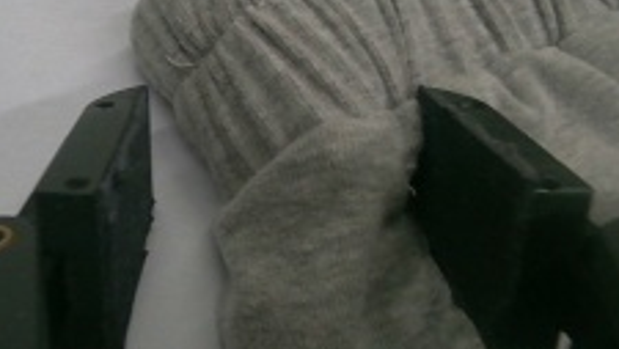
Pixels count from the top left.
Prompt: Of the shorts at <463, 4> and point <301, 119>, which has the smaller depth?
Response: point <301, 119>

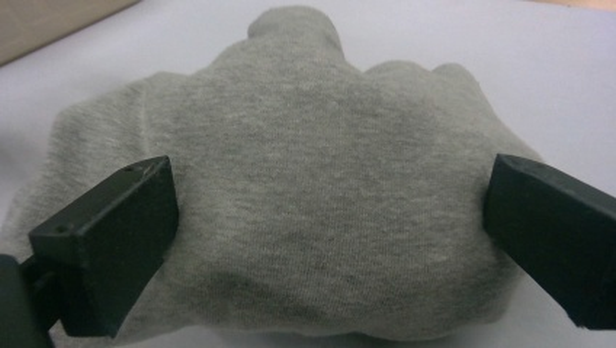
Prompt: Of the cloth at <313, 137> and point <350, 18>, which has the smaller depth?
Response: cloth at <313, 137>

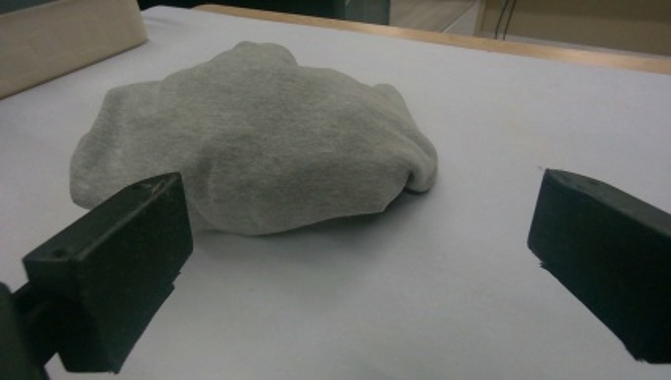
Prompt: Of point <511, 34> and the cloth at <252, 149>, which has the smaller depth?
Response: cloth at <252, 149>

